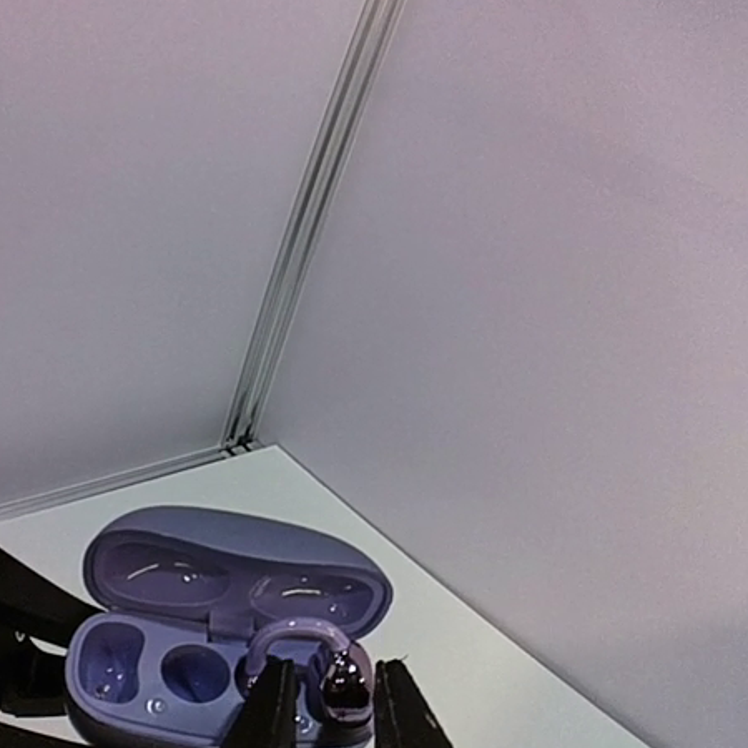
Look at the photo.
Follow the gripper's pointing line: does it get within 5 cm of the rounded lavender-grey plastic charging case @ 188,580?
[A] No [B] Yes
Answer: [B]
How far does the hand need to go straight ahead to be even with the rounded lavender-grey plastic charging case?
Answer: 1.9 cm
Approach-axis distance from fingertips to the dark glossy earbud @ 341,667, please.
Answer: 0.6 cm
